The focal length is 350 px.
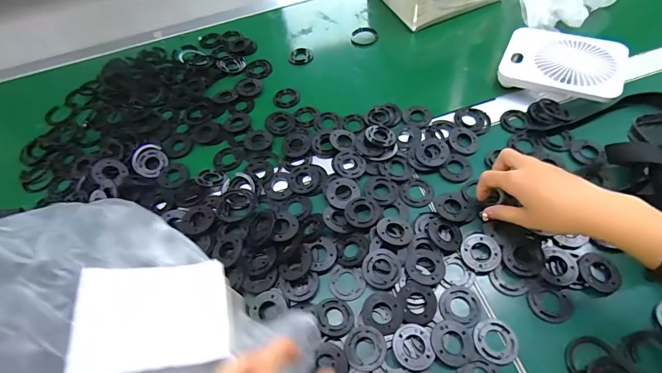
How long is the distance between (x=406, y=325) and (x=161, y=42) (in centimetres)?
69.7

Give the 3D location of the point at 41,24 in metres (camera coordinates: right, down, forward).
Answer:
(-1.290, -0.721, 1.573)

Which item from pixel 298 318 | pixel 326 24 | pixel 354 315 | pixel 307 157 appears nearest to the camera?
pixel 298 318

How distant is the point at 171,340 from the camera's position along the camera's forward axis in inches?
10.26

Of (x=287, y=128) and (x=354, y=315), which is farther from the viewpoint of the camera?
(x=287, y=128)

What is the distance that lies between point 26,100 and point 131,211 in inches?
53.22

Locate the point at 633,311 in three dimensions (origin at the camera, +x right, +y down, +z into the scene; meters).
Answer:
(0.328, 0.136, 0.383)

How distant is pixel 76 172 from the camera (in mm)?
536

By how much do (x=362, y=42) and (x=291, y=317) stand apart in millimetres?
534

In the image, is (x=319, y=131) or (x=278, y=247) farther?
(x=319, y=131)

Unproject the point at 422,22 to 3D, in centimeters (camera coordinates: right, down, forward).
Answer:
(16.7, -30.1, 64.7)

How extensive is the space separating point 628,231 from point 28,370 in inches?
18.51

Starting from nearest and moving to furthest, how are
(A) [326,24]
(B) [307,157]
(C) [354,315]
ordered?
(C) [354,315]
(B) [307,157]
(A) [326,24]

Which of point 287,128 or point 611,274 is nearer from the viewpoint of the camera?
point 611,274

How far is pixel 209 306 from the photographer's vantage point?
0.932 feet

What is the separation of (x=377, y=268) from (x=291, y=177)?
17.4cm

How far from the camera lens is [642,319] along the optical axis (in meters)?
0.376

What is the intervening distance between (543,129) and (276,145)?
1.277ft

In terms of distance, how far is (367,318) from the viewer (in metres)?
0.394

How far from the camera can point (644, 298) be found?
385 millimetres

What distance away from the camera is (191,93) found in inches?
24.32

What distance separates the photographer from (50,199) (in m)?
0.523

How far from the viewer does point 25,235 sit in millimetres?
275
